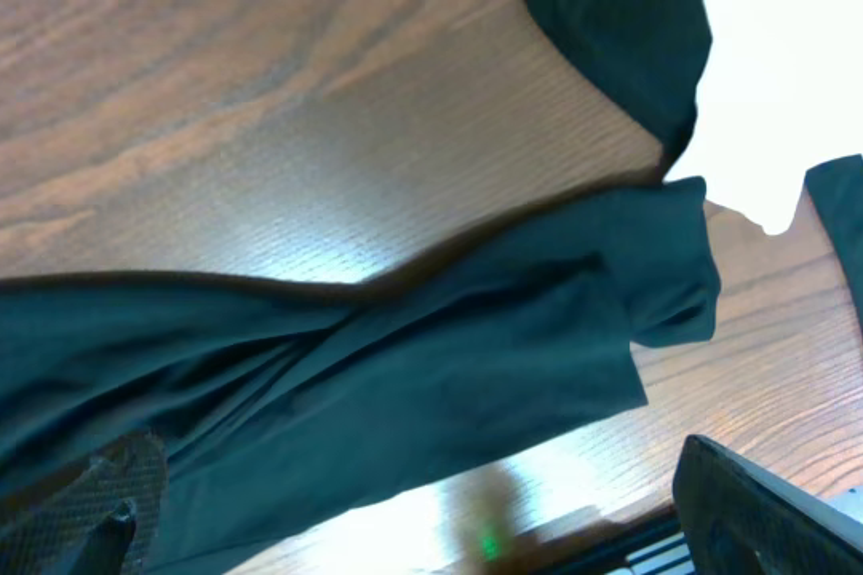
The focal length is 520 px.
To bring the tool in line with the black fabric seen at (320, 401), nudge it left.
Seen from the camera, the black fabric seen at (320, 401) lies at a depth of 317 mm.
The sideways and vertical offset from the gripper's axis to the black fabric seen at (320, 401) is 62 mm to the left and 125 mm down.
